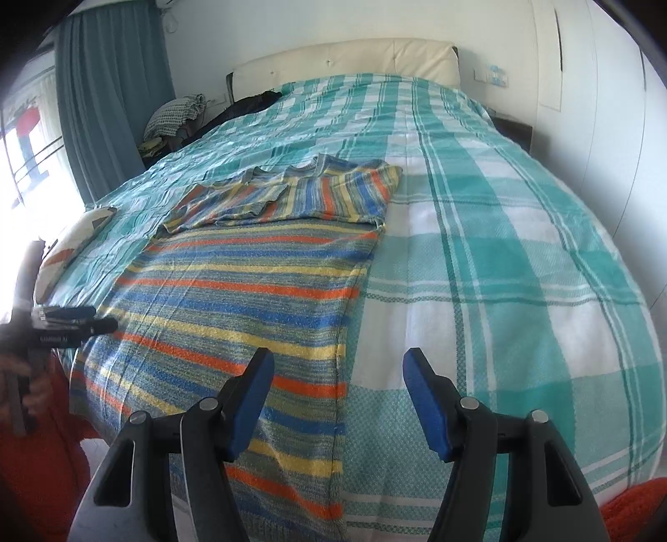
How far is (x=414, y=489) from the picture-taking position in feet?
0.358

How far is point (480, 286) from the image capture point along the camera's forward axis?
0.203 m

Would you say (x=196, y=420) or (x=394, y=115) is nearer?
(x=196, y=420)

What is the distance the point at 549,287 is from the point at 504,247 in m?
0.068

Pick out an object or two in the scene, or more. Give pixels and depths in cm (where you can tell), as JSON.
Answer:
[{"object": "teal-and-white plaid bedspread", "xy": [500, 250], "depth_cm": 23.0}, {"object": "cream padded headboard", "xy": [346, 63]}, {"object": "patterned cushion", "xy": [71, 250]}]

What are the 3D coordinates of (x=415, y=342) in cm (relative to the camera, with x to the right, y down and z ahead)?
(5.7, 4.1, 17.7)

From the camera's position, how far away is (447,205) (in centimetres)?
30.1

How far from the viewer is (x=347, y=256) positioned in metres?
0.243

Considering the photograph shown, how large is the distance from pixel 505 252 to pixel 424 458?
214mm

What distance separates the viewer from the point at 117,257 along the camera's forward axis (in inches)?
13.62

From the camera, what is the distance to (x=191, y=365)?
180mm

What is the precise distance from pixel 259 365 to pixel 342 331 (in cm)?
9.4

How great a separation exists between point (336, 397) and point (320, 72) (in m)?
1.826

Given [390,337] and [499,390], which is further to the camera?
[390,337]

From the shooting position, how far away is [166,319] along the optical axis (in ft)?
0.717

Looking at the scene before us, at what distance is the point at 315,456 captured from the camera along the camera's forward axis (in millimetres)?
124

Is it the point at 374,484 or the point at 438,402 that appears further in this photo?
the point at 374,484

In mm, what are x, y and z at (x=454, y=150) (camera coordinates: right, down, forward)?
(244, -281, 439)
